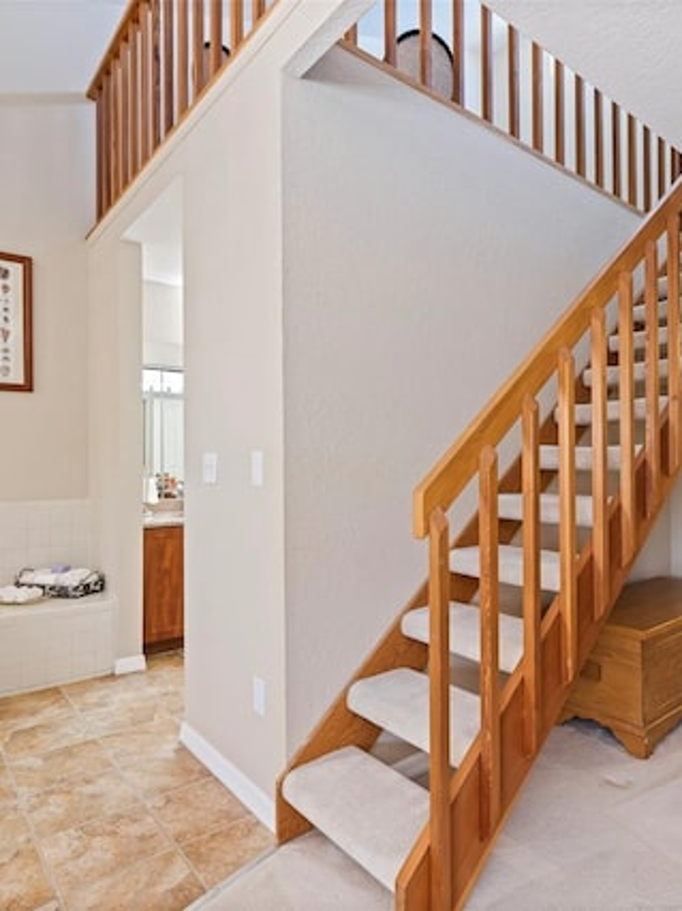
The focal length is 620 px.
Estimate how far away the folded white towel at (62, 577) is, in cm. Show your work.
Endpoints: (17, 576), (97, 575)
Physical size ≈ 43.2 cm
Apparent size = sqrt((97 - 17)^2 + (576 - 575)^2) = 80 px
Distance from the camera = focal length * physical size / apparent size = 620 * 43.2 / 80 = 334.8 cm
